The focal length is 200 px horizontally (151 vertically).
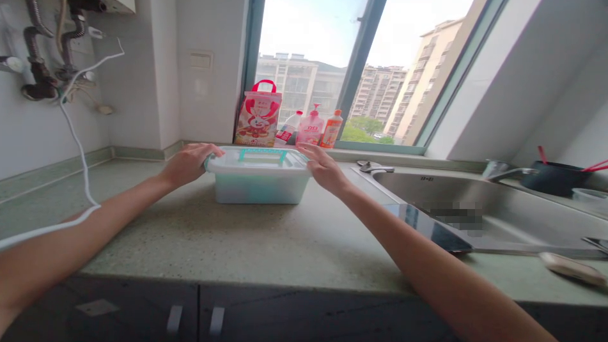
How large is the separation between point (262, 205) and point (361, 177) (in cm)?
43.2

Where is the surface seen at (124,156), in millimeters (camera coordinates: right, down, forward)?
(-619, -58, 562)

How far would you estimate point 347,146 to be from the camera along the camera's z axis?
1.087 m

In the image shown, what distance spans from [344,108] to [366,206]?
0.690 metres

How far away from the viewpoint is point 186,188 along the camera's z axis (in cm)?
44.4

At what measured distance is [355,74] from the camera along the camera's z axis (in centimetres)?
81.3

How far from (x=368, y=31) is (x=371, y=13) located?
0.072 metres

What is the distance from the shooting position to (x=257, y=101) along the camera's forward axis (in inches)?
26.66

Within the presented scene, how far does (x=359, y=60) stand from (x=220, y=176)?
0.820 meters

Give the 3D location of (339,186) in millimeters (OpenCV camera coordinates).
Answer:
(59, 34, 396)

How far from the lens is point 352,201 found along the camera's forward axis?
384 mm

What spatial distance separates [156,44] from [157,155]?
444mm

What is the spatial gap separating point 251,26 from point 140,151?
73.2cm

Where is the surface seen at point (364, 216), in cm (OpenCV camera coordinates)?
(9.3, 9.5, 37.7)

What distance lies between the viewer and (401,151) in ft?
3.616

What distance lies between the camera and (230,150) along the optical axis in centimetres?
47.6

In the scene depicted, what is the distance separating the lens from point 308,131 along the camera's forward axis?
842 millimetres

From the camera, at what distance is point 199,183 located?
479 mm
